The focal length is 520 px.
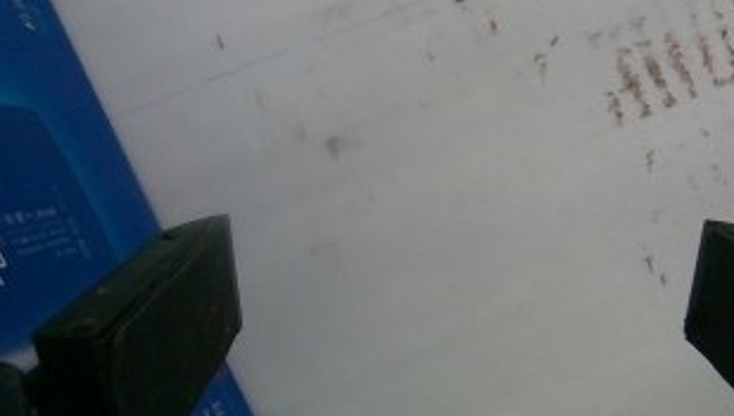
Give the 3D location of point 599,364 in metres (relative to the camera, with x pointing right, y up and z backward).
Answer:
(0.107, -0.072, -0.229)

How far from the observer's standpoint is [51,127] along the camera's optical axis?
16.6 centimetres

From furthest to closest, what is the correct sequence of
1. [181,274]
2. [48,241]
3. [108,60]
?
[108,60], [48,241], [181,274]

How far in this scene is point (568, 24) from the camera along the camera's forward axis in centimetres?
20.6

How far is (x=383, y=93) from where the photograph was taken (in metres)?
0.208

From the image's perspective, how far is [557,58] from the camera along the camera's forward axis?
8.19 inches

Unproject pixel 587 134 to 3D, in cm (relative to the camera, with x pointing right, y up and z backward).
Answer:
(9.4, 3.1, -21.3)

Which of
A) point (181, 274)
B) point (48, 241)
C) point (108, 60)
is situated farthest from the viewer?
point (108, 60)

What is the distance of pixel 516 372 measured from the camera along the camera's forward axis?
0.227 meters

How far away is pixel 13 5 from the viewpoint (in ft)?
0.574

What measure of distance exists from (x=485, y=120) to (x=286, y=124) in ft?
0.266

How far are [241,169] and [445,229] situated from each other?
87mm

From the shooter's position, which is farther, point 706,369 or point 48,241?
point 706,369

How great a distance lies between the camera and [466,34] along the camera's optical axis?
206 millimetres

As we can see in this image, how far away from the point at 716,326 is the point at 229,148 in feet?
0.576

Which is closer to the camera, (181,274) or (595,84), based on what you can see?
(181,274)

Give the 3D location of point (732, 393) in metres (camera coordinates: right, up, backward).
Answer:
(0.178, -0.090, -0.235)

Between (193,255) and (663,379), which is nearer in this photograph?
(193,255)

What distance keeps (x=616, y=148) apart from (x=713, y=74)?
5.4cm

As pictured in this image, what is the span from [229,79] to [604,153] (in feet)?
0.520

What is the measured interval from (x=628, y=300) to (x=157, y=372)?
0.214 metres

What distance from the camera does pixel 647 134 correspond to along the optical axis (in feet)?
0.702

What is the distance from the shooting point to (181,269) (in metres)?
0.075
